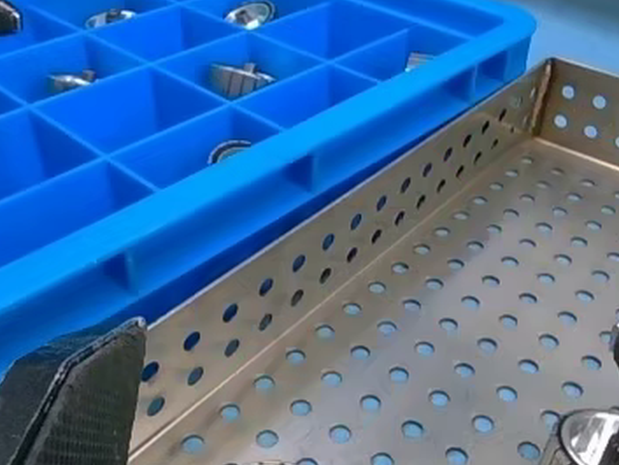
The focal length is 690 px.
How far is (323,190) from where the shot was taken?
0.730ft

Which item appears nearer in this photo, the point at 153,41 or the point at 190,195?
the point at 190,195

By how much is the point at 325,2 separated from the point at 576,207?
0.548ft

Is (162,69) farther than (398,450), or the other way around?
(162,69)

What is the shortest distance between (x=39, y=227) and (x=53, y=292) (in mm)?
68

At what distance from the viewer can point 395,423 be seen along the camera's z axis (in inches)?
7.75

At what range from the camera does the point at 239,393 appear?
0.675ft

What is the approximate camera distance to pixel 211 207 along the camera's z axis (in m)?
0.190

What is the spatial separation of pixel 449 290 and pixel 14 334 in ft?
0.476

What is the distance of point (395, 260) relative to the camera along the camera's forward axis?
0.258 m

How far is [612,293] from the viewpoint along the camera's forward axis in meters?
0.241

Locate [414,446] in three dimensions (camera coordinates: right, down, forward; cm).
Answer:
(3.0, 6.0, 19.0)

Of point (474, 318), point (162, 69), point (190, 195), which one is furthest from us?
point (162, 69)

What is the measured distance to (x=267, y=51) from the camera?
1.072 ft

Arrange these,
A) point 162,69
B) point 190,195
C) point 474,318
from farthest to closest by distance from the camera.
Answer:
1. point 162,69
2. point 474,318
3. point 190,195

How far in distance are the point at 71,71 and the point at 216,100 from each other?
0.087 metres

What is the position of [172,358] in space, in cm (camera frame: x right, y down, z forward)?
(-3.7, 3.5, 18.5)

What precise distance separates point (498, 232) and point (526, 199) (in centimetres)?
3.0

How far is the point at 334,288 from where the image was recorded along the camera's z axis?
0.241 meters

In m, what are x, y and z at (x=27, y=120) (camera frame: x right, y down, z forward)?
(-0.106, -0.042, 0.261)

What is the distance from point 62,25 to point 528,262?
0.791 feet

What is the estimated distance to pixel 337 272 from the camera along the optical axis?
0.780 ft
